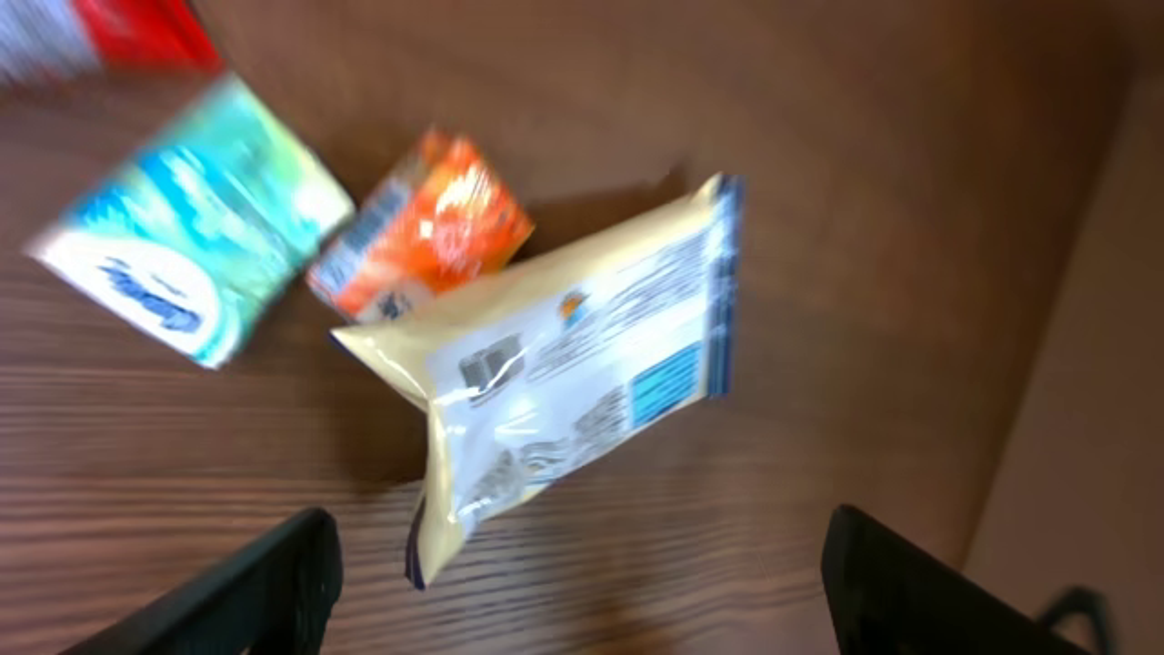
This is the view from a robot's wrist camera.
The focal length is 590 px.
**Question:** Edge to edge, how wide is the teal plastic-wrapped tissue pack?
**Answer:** 7.3 centimeters.

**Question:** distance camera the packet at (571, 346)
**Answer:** 24.9 centimeters.

